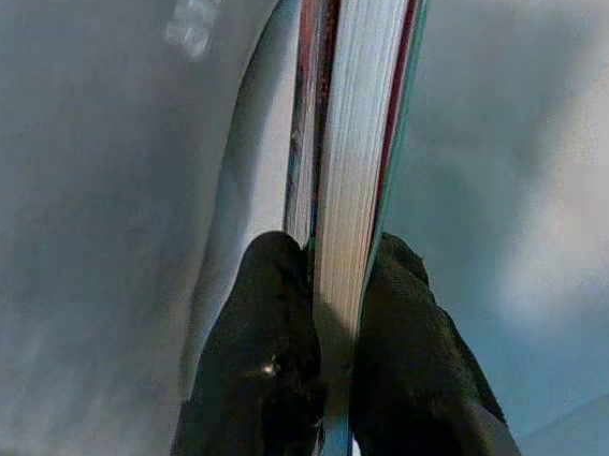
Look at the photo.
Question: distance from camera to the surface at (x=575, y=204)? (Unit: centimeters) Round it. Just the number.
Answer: 18

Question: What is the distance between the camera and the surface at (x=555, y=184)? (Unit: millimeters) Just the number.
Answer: 182

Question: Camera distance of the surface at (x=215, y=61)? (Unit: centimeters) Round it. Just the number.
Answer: 24

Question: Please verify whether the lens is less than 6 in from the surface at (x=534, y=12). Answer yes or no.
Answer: no

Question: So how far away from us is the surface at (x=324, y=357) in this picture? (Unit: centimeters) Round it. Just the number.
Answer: 7

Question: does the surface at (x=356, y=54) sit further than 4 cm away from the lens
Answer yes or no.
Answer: yes

